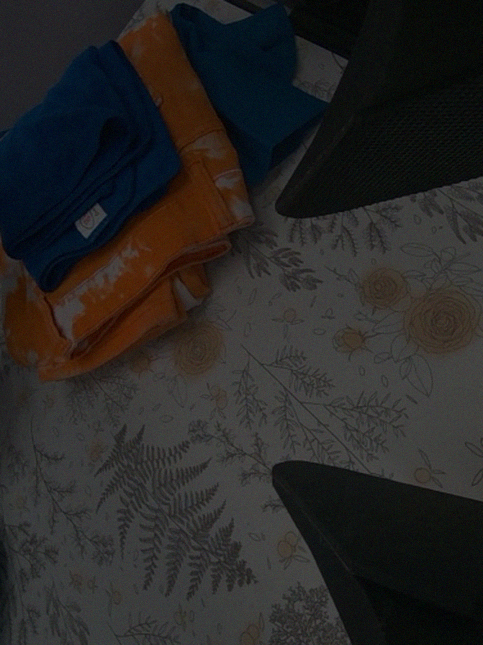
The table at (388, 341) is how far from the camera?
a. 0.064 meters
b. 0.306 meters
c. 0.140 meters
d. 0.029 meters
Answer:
b
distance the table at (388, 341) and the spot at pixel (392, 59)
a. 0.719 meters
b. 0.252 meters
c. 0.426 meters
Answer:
b
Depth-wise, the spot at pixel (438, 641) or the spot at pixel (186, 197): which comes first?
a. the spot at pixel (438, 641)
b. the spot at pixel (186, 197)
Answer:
a
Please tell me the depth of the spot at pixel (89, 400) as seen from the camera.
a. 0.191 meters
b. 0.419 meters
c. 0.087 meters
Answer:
b
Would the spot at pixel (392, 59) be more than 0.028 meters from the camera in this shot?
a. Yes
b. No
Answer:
a
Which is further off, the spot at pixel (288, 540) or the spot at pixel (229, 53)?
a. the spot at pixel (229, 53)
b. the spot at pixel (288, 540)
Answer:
a
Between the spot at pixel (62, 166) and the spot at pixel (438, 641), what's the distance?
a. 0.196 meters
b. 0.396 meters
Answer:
b
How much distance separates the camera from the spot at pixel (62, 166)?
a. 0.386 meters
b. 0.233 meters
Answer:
a
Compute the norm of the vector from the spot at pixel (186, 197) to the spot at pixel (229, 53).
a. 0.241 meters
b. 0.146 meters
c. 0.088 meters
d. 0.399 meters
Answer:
b
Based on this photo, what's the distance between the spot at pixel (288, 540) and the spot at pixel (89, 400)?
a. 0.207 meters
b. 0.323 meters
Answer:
a
